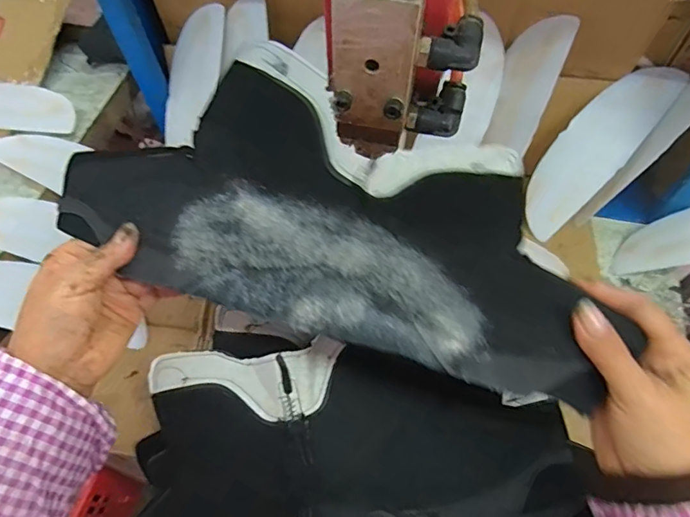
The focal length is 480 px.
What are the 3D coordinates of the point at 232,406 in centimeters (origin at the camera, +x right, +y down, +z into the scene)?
(-9.9, 13.0, 42.3)

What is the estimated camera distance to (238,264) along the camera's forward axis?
33.7 centimetres

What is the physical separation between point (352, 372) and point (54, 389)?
0.728 feet

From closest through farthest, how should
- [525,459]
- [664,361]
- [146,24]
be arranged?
[664,361] → [525,459] → [146,24]

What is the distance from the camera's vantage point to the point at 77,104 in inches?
24.50

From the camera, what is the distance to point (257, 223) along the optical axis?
0.342 meters

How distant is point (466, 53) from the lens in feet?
0.673

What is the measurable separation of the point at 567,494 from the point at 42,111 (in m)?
0.719

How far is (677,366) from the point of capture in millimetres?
276

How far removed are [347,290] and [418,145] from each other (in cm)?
14.9

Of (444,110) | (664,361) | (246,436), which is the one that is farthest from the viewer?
(246,436)

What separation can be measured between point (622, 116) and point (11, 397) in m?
0.598

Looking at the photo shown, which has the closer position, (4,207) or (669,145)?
(669,145)

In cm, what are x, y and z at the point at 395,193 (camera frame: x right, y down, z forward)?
(3.9, -5.0, 37.5)

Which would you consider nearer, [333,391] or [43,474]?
[43,474]

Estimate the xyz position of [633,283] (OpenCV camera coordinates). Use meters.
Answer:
(0.326, 0.028, 0.545)

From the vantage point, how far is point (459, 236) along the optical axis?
353 millimetres

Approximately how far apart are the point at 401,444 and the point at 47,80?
0.650 metres

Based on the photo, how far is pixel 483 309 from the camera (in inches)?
12.37

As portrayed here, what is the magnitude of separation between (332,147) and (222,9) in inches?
11.43

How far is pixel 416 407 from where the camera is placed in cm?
41.4

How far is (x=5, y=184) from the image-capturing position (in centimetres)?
57.9

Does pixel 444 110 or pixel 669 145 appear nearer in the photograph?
pixel 444 110
